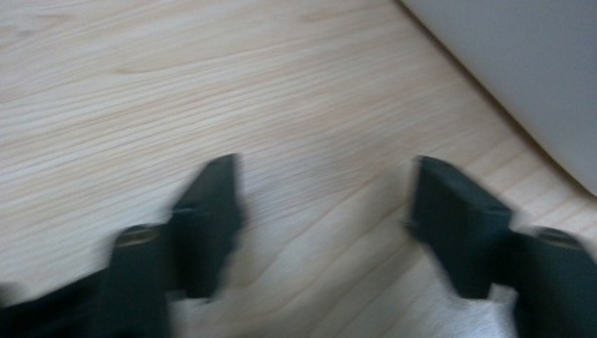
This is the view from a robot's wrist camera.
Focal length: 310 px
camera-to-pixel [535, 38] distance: 106 millimetres
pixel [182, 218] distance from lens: 66 millimetres
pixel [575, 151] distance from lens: 109 millimetres
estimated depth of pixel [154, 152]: 119 millimetres
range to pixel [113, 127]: 124 millimetres
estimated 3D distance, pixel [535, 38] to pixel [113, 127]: 162 millimetres
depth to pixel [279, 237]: 104 millimetres
